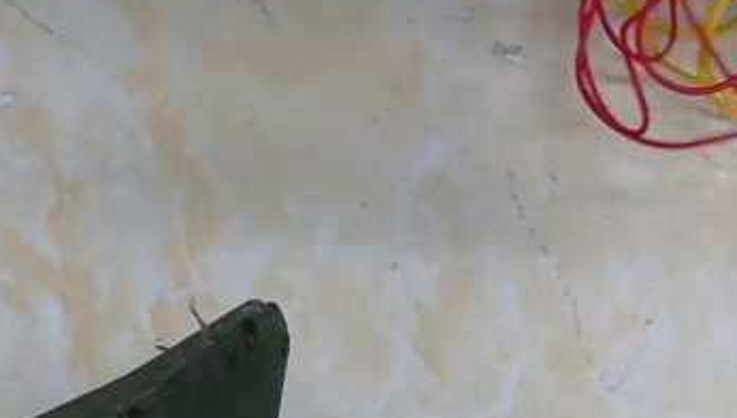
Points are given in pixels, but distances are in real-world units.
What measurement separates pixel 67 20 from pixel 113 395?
0.16 meters

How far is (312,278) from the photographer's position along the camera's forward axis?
253 millimetres

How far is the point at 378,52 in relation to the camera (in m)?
0.24

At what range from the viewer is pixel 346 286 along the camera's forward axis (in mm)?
252

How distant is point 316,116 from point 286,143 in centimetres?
1.1

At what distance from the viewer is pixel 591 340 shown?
9.82 inches

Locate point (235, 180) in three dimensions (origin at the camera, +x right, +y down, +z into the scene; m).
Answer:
(-0.034, -0.008, 0.251)

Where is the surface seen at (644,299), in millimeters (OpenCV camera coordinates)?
(77, 25, 247)

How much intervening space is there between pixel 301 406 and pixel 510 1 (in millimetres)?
123

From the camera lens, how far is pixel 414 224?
0.25m

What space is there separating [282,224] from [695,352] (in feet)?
0.39

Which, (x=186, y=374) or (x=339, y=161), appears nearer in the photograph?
(x=186, y=374)

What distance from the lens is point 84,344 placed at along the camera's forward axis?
259 mm

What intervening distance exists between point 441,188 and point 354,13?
51mm

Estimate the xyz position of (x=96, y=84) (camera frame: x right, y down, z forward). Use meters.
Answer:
(-0.068, -0.032, 0.251)

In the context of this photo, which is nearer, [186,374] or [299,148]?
[186,374]

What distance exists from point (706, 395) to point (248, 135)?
0.476 feet

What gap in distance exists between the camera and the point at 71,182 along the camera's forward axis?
0.833ft

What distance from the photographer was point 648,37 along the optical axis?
23.9cm

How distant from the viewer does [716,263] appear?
24.5 cm
